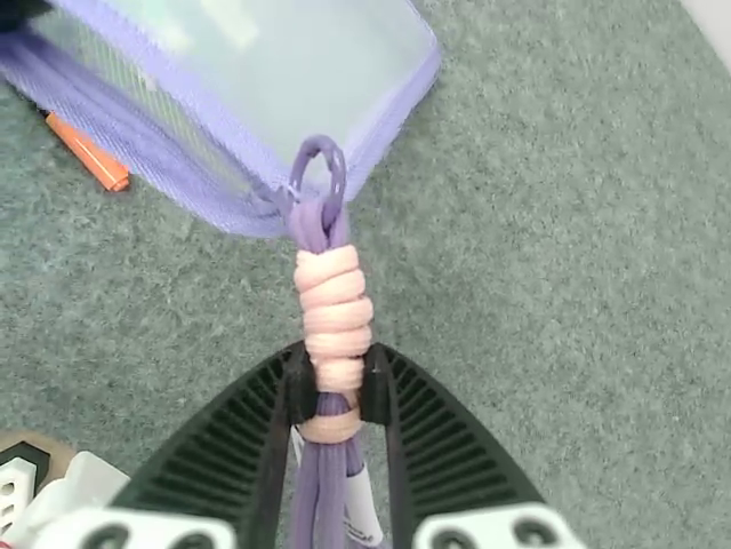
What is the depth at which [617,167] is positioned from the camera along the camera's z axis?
1.281 ft

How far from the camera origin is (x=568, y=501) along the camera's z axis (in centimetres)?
36.4

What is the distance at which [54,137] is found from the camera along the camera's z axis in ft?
0.767

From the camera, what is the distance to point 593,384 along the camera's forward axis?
1.229ft

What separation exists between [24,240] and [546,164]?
0.311m

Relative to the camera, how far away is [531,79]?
355mm

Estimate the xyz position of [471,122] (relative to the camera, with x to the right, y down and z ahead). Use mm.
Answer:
(61, -98, 333)

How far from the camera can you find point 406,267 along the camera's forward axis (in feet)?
1.019

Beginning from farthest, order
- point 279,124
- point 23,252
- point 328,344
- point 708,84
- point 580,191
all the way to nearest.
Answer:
point 708,84 > point 580,191 > point 279,124 > point 23,252 > point 328,344

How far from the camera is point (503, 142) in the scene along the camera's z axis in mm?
343

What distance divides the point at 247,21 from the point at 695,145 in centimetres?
37.1

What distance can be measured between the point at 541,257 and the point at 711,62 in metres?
0.261

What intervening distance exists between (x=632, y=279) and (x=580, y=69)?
161 mm

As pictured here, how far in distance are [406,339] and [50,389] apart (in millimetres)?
182

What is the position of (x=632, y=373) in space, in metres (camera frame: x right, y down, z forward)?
(0.193, 0.074, 0.392)

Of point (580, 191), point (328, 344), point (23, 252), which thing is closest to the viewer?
point (328, 344)

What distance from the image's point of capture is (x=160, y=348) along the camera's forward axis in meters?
0.252

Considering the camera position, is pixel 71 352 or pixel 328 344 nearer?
pixel 328 344

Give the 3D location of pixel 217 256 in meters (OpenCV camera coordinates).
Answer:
(-0.081, -0.010, 0.264)

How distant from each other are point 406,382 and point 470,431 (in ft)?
0.075

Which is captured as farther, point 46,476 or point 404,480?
point 46,476

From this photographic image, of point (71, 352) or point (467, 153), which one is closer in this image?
point (71, 352)

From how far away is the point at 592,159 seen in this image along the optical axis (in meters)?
0.380
